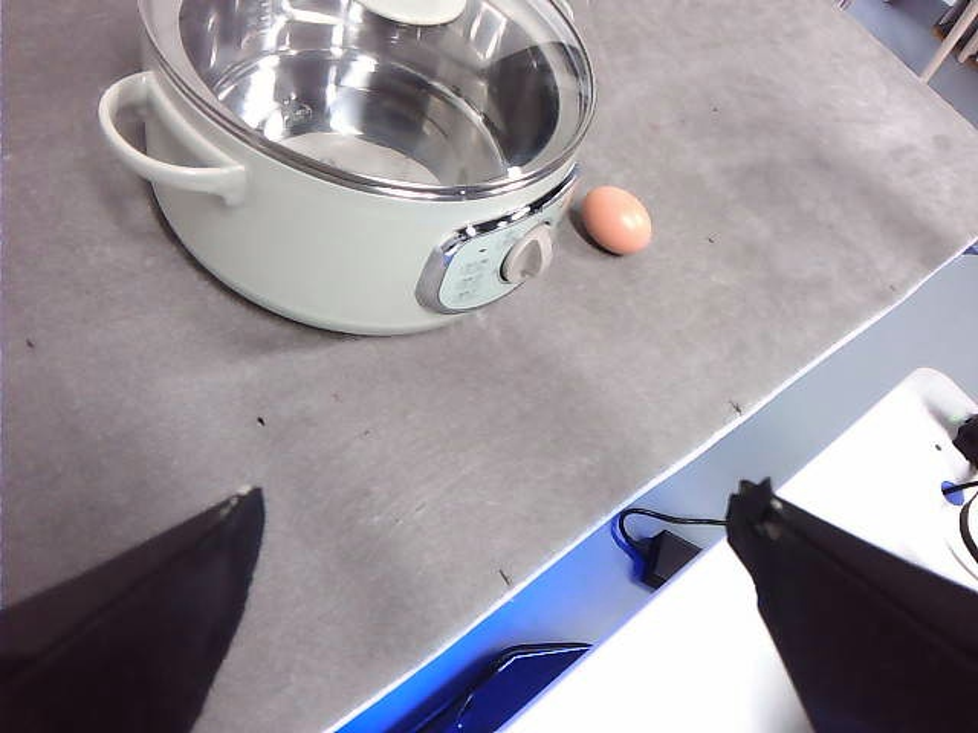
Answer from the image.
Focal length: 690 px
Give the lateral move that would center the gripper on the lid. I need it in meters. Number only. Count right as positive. -0.080
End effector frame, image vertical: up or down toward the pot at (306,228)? up
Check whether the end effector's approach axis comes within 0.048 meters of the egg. nope
